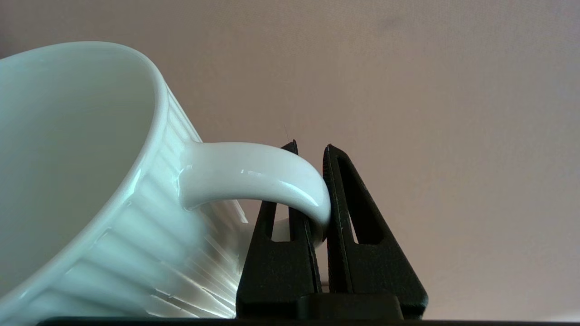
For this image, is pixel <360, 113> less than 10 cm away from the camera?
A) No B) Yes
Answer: A
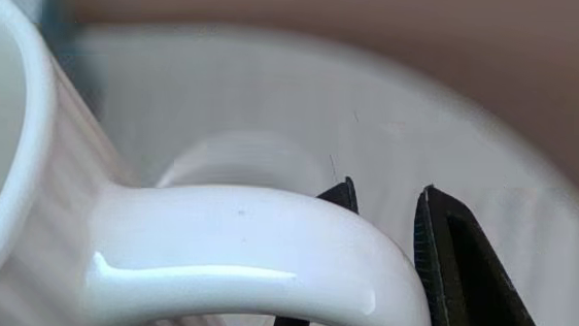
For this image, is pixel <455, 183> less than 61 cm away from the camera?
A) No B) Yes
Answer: B
